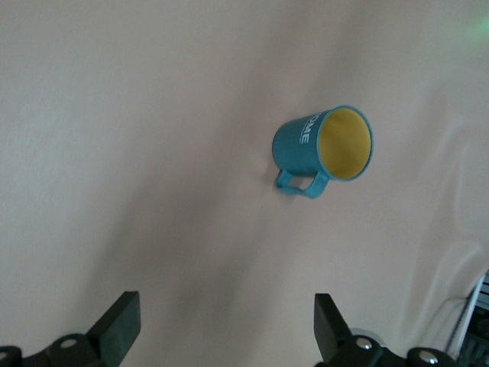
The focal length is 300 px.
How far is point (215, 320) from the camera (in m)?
0.358
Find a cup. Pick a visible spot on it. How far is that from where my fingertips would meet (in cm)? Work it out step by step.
Where the fingertips would meet: pixel (228, 298), depth ≈ 16.4 cm
Cup: pixel (344, 141), depth ≈ 35.2 cm
Forward = object depth - fingertip depth = 35.2 - 16.4 = 18.8 cm
Right of the fingertips ≈ 12.6 cm
Down from the fingertips ≈ -11.7 cm
Straight-line distance = √(forward² + right² + down²) = √(18.8² + 12.6² + (-11.7)²) = 25.5 cm
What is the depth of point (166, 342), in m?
0.333
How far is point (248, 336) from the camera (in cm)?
38.0
